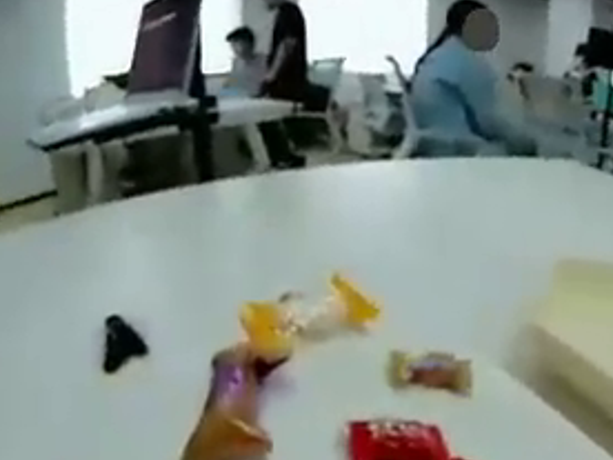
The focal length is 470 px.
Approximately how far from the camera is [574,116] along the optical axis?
2162mm

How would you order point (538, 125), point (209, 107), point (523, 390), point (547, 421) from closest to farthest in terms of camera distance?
point (547, 421) → point (523, 390) → point (209, 107) → point (538, 125)

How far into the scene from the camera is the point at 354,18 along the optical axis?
16.295 ft

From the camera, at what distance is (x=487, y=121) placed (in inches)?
72.58

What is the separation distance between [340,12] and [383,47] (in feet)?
2.136

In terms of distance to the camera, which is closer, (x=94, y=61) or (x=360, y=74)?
(x=94, y=61)

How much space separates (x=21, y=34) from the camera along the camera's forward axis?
3524 millimetres

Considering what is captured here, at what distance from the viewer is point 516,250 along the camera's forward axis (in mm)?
407

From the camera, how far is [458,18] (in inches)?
70.33

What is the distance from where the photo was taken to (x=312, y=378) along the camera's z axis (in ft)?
0.758

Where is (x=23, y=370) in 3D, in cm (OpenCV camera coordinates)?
(-17.6, 7.5, 24.3)

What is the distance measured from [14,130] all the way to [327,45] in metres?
3.243

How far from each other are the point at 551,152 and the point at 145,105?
1932mm

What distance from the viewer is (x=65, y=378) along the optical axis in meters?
0.234

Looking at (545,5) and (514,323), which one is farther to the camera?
(545,5)

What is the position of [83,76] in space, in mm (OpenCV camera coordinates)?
(-2016, -1549, 3899)

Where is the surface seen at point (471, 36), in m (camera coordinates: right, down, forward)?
(0.665, -0.855, 1.793)

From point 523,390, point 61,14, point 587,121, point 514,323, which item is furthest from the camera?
point 61,14

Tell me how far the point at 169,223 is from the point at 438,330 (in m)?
0.315

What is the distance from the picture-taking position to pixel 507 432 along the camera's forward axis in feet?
0.620

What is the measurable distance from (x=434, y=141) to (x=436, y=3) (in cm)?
426.6

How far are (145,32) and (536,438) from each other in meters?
1.021

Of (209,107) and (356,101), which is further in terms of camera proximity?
(356,101)
